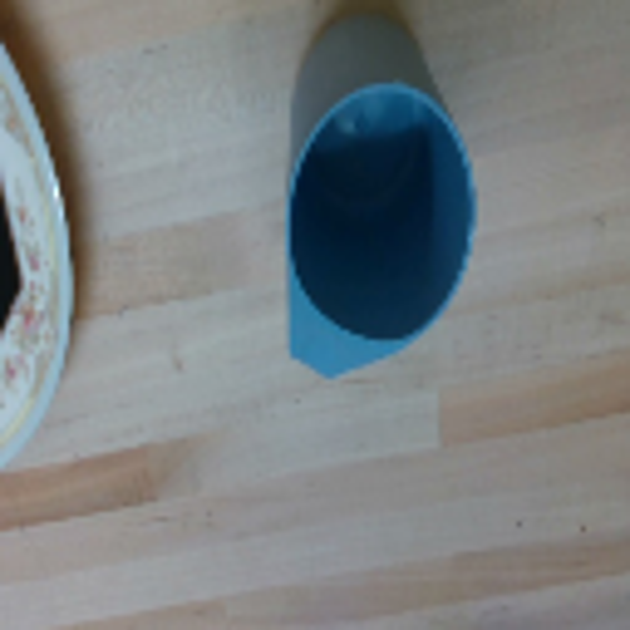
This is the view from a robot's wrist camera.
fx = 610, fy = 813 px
From the look of it, the spot at pixel (602, 219) is 33 centimeters from the camera.
Between the spot at pixel (31, 120) and the spot at pixel (366, 470), the more distant from the lens is the spot at pixel (366, 470).
Between the spot at pixel (356, 145) and the spot at pixel (169, 548), the more distant from the lens is the spot at pixel (169, 548).
